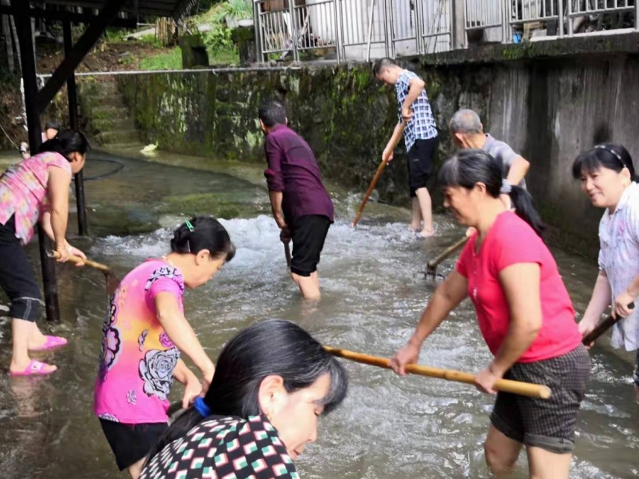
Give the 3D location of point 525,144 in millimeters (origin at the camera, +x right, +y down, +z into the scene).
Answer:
(2216, -1025, 8237)

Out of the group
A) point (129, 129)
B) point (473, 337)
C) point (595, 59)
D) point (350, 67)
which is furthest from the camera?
point (129, 129)

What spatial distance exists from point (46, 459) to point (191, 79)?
13.3m

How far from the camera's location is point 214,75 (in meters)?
15.5

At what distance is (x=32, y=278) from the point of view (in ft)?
16.6

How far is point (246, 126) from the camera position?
14.7 metres

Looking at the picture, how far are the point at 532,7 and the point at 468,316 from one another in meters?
3.92

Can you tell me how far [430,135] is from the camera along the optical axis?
28.3 feet

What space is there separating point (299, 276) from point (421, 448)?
264cm

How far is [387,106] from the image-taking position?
10.5 meters

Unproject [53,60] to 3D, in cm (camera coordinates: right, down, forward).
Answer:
(-755, -509, 2186)

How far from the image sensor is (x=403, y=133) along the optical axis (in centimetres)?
943

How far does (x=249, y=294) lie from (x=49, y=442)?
10.5ft

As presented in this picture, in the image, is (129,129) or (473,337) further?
(129,129)

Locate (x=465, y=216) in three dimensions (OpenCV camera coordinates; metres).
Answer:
(0.57, -0.09, 2.96)

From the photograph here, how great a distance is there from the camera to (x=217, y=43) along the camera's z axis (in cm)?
1901

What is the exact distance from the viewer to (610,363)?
16.5 ft

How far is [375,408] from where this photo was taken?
15.4ft

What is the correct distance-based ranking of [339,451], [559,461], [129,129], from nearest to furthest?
[559,461] → [339,451] → [129,129]

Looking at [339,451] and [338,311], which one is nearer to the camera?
[339,451]

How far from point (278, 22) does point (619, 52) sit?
935 cm

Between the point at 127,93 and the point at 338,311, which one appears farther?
the point at 127,93

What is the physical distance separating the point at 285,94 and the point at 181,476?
12.1m
